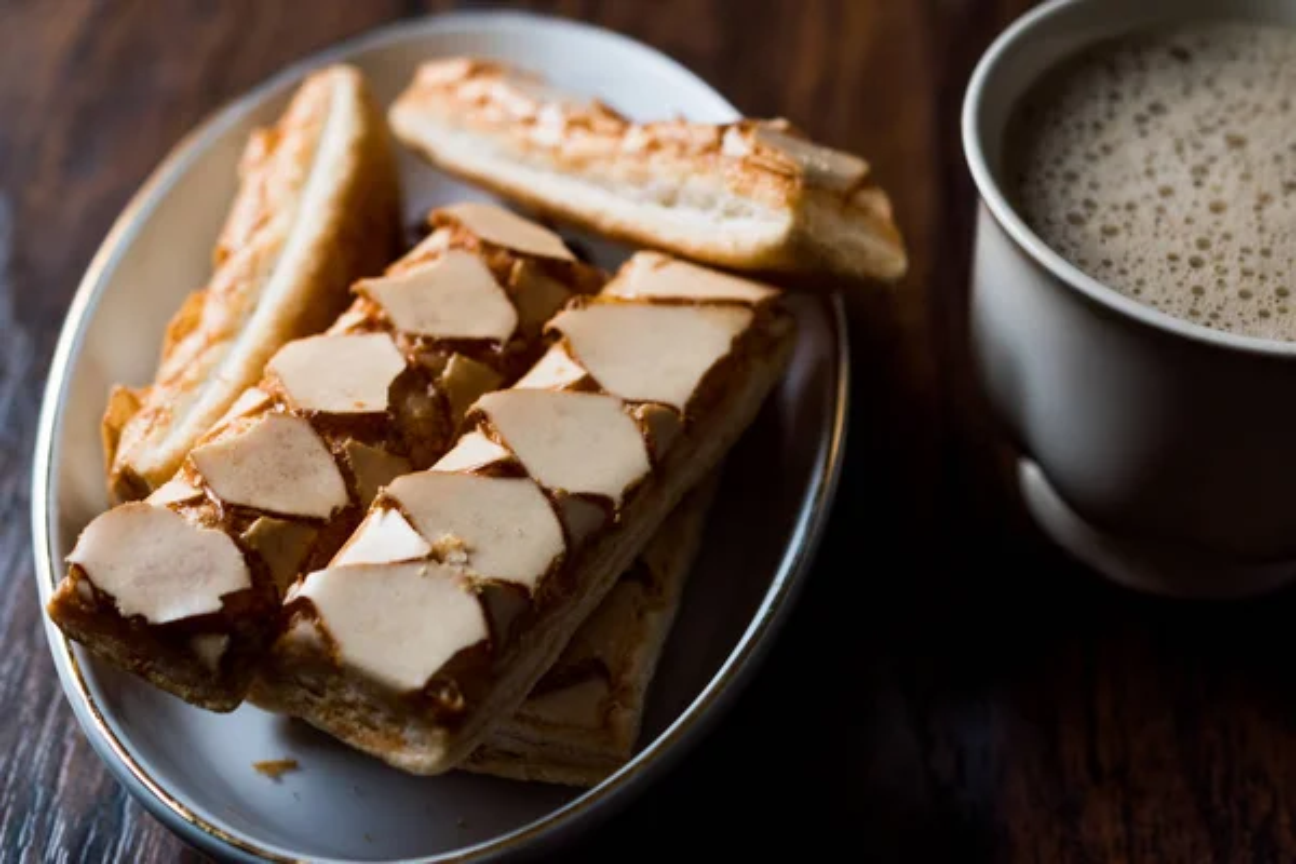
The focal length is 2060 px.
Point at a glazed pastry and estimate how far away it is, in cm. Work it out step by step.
Pixel: (314, 454)
Edge pixels: (106, 657), (543, 230)
Apparent size = √((543 - 106)² + (657 - 230)²) = 611 px
Real size ≈ 9.0 cm
Depth = focal length · real size / apparent size = 2060 · 9.0 / 611 = 30.3 cm
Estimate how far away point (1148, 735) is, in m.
0.32
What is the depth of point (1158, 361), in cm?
28.3
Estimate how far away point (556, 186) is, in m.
0.36
